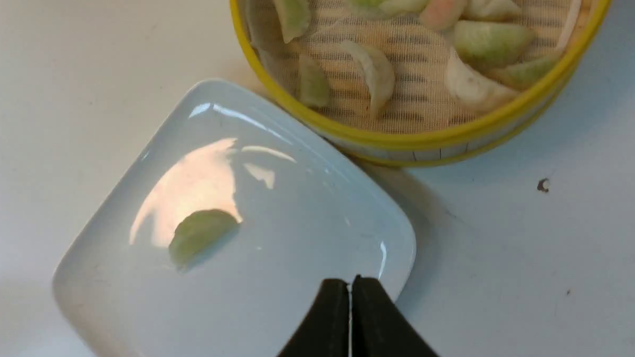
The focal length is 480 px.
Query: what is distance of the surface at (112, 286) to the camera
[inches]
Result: 15.8 in
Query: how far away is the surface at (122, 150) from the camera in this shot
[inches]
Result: 16.7 in
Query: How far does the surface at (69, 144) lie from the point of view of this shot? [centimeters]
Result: 44.0 cm
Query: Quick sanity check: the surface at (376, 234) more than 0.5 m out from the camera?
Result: nope
